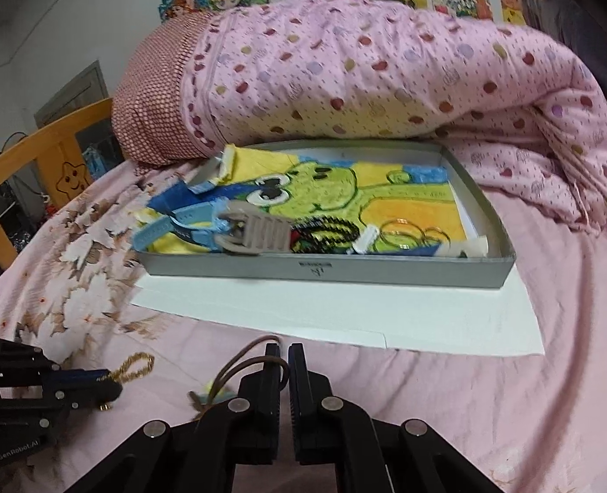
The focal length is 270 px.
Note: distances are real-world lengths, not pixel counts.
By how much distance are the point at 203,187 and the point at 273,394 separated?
327mm

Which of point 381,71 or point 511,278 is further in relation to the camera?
point 381,71

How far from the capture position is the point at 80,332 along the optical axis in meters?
0.189

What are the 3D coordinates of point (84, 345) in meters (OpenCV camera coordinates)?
(-0.203, 0.085, 0.178)

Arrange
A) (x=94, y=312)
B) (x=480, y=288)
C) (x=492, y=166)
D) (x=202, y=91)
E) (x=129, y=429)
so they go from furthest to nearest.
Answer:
(x=202, y=91), (x=492, y=166), (x=94, y=312), (x=480, y=288), (x=129, y=429)

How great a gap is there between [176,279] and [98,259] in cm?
14.5

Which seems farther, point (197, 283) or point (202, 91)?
point (202, 91)

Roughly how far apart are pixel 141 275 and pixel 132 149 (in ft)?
1.149

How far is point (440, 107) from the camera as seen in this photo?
267 mm

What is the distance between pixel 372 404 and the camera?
135 mm

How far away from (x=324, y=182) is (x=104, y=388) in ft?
1.071

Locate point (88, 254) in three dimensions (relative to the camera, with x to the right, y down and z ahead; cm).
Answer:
(-28.2, 0.0, 27.6)

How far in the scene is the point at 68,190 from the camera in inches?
16.77

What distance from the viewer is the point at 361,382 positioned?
14.7 cm

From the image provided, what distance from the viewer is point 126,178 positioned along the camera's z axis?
48.7cm

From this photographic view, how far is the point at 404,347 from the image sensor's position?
0.162 metres

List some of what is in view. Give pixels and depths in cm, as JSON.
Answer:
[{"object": "white sheet", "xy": [375, 319], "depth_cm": 18.3}]

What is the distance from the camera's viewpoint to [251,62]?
33.1 cm
